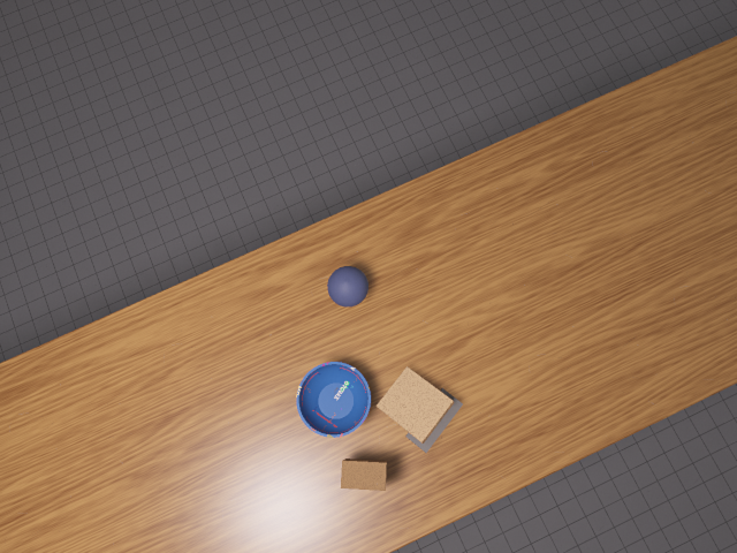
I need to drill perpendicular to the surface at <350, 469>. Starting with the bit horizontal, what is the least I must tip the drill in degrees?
90°

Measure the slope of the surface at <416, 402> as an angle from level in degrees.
15°

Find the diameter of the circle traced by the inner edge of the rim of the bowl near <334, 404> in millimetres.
106 mm

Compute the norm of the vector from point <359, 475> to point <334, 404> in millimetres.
139 mm

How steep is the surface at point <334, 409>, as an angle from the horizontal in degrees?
0°

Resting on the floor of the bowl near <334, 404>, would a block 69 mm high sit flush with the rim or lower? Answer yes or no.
no

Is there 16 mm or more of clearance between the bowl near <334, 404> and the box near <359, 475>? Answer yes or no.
yes

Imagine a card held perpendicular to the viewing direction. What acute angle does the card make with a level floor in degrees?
14°

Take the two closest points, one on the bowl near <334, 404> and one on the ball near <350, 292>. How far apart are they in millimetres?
91 mm

